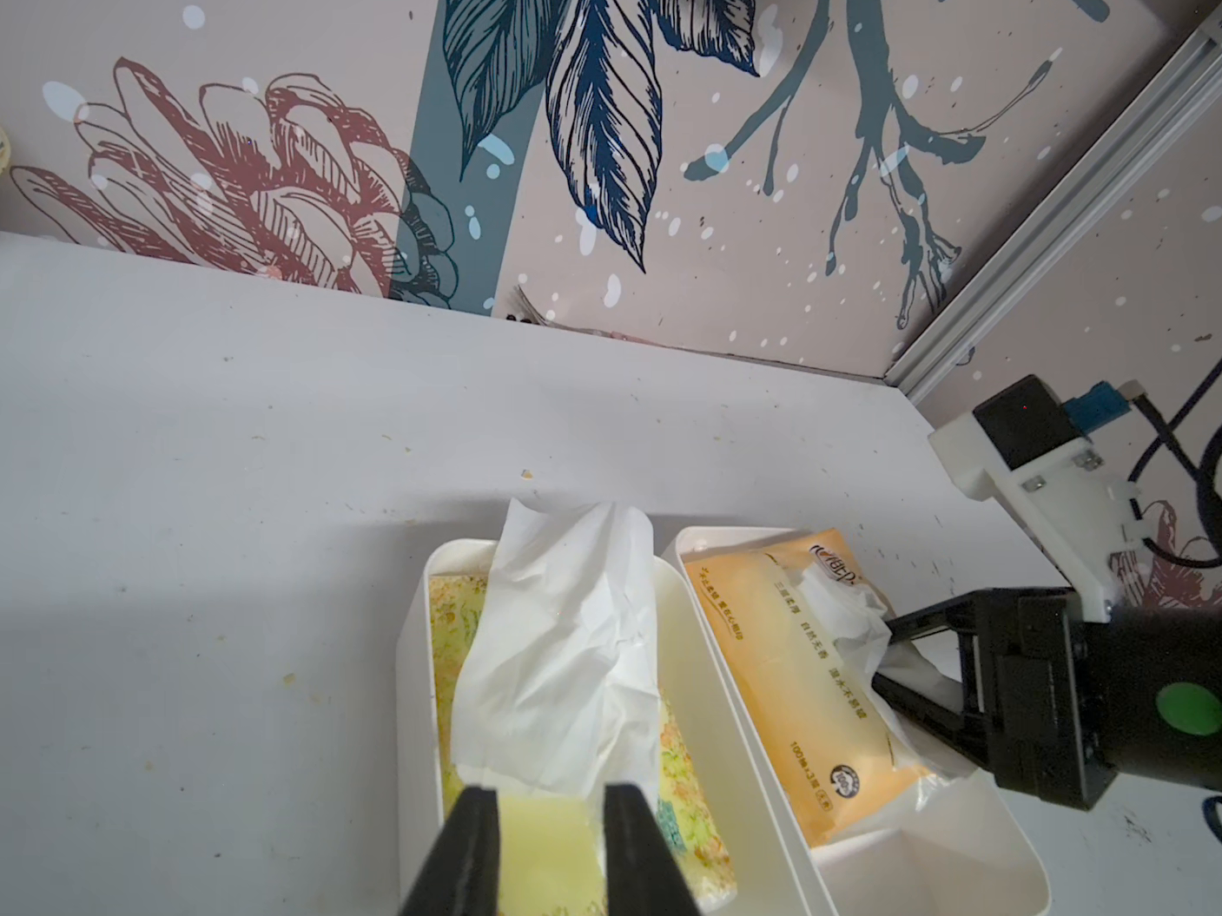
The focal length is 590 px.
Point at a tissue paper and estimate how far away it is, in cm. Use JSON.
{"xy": [553, 696], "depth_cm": 20.2}
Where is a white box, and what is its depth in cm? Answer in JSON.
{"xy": [924, 895], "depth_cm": 28.7}
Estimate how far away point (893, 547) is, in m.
0.482
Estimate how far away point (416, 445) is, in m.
0.347
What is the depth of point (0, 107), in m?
0.317
